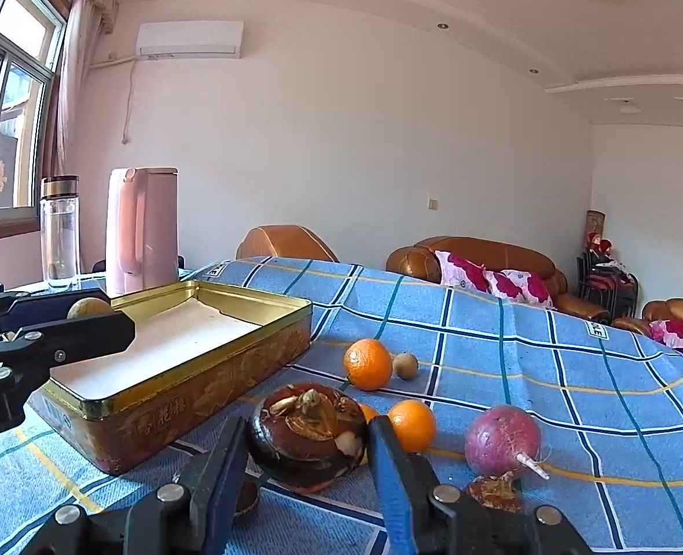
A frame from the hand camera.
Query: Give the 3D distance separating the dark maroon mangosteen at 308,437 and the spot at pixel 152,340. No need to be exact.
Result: 1 ft.
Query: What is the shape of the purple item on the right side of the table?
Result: Round with a thin, tapering root
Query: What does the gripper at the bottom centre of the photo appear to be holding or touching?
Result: It appears to be holding a shiny, dark reddish-brown, round item with a dry, papery top.
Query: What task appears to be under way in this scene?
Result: Robotic grippers appear to be picking up small pieces of produce from the table, possibly to place them in the open tin.
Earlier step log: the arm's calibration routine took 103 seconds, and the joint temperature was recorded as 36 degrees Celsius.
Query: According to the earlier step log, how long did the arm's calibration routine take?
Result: The calibration routine took 103 seconds.
